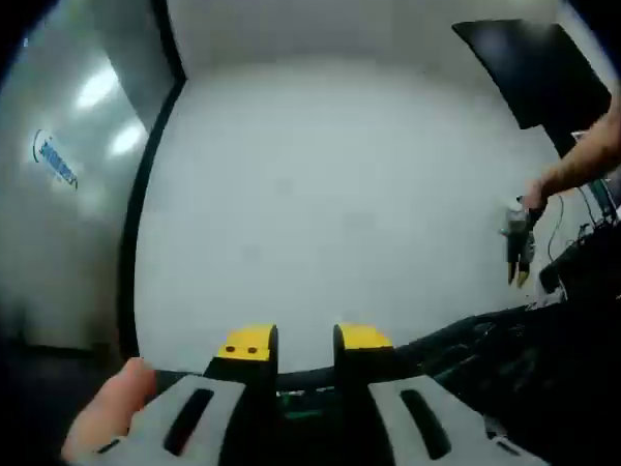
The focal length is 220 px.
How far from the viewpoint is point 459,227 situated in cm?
76.7

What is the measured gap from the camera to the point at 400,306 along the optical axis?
2.133 ft

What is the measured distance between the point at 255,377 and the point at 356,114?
1.117 meters

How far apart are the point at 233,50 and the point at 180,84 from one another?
0.416 meters

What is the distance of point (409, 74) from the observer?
3.915 ft

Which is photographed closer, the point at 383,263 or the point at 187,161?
the point at 383,263

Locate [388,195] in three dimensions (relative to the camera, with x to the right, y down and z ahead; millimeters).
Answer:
(300, -144, 796)

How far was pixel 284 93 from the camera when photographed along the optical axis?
38.56 inches

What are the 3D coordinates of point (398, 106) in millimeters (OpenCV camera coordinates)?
(498, -714, 1012)

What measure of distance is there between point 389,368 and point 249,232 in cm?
69.1

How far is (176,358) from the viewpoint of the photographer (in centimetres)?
53.9

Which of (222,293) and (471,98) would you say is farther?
(471,98)

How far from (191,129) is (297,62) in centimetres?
82.3

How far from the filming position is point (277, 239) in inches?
28.03

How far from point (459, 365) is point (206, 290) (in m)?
0.692

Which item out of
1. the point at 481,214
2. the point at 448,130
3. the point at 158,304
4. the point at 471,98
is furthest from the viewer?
the point at 471,98

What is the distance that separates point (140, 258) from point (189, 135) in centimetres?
61.1

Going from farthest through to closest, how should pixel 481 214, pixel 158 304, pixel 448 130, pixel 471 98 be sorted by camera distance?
pixel 471 98
pixel 448 130
pixel 481 214
pixel 158 304

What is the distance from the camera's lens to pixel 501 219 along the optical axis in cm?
79.7

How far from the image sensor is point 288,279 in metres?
0.669

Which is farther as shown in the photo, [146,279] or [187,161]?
[187,161]

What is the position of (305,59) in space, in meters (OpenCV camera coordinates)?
(-0.037, -1.169, 1.139)

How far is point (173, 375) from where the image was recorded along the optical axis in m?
0.433
